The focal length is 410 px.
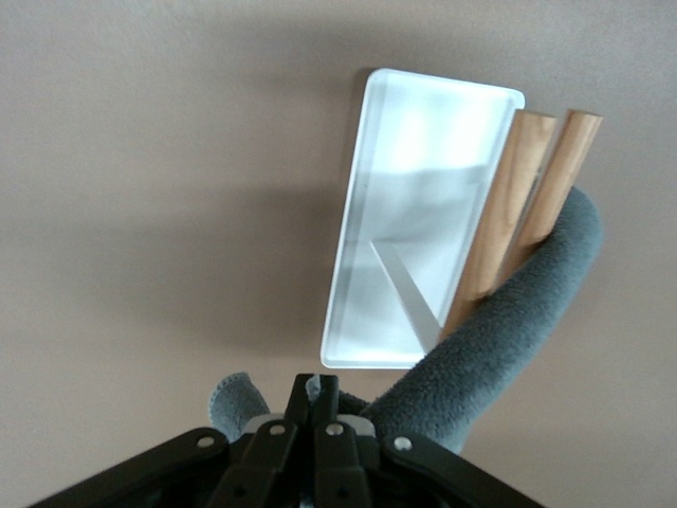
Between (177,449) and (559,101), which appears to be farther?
(559,101)

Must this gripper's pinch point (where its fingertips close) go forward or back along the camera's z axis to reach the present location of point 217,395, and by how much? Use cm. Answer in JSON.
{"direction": "forward", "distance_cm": 6.4}

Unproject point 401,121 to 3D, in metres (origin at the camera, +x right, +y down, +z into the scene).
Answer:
(0.039, -0.089, 0.265)

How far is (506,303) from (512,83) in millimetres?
168

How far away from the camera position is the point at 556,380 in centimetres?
41.8

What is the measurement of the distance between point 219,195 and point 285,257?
0.214ft

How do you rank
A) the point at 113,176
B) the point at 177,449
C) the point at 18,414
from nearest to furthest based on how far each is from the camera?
the point at 177,449 → the point at 113,176 → the point at 18,414

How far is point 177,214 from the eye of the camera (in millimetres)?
276

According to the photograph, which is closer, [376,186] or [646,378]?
[376,186]

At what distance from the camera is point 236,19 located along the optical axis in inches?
8.96

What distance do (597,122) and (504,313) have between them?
9.6 cm

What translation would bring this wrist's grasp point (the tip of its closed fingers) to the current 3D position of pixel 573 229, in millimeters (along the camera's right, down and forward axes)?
(128, -77, 43)

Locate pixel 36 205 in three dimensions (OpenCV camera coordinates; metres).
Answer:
(-0.195, -0.034, 0.259)

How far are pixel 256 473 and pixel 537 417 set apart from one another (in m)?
0.44

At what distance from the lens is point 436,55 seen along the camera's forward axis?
0.25m

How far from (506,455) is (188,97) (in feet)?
1.59

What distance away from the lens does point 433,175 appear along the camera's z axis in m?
0.29

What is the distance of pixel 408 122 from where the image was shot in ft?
0.87

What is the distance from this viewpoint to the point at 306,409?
135mm

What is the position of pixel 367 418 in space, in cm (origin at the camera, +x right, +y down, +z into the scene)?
(0.9, 5.4, 13.9)

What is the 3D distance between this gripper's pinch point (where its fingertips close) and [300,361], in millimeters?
194

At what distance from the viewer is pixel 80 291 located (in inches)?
11.52

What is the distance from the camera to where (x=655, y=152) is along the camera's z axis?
1.010 feet

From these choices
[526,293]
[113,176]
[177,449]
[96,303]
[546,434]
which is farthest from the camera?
[546,434]

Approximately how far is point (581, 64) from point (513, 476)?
0.46 meters

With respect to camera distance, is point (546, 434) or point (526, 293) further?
point (546, 434)

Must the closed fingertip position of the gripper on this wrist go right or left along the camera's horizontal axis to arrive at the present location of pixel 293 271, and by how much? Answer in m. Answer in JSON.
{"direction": "left", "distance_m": 0.026}
